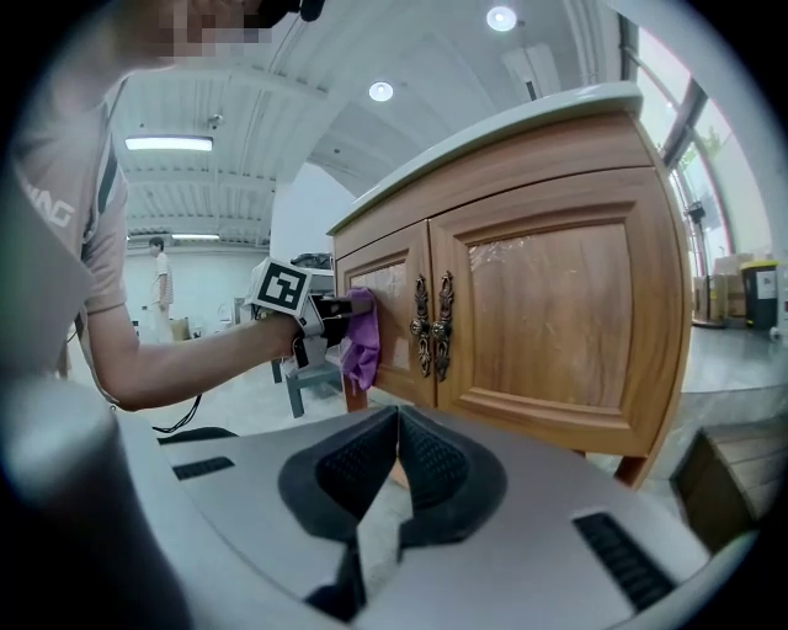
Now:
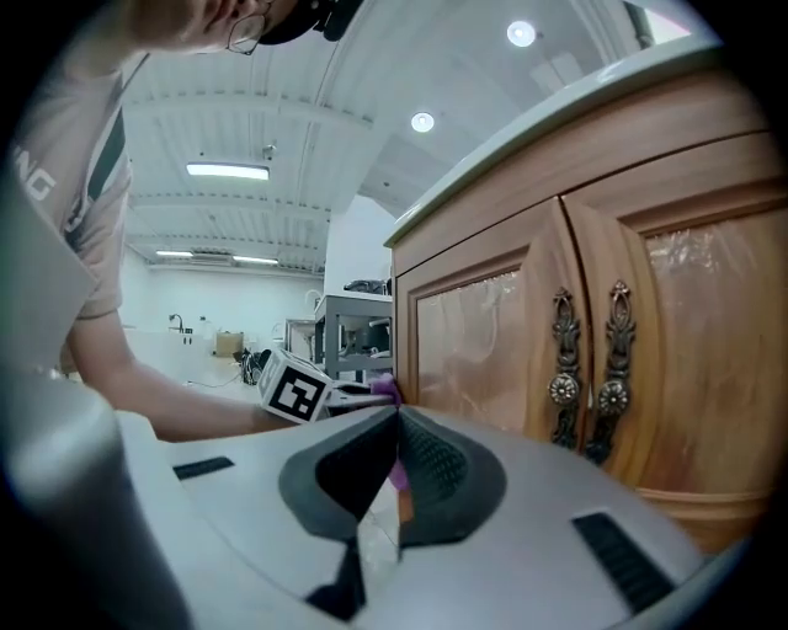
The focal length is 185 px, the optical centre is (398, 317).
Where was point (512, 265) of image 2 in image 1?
[402, 259]
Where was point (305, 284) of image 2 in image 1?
[248, 259]
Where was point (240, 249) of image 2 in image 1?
[179, 226]
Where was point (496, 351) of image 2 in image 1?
[393, 310]
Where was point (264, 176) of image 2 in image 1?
[207, 147]
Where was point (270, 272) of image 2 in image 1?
[210, 248]
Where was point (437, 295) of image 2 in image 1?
[362, 275]
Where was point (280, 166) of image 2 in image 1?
[224, 136]
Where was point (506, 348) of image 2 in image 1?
[398, 309]
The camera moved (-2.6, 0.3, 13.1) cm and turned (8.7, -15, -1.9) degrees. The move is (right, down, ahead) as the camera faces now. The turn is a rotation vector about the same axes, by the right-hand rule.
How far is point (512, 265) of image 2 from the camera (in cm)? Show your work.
Match in image 1: (402, 259)
Lens distortion: too large to triangulate
Estimated depth ≈ 15.9 cm
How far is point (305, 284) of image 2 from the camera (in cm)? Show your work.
Match in image 1: (248, 259)
Lens distortion: too large to triangulate
Estimated depth ≈ 530.8 cm
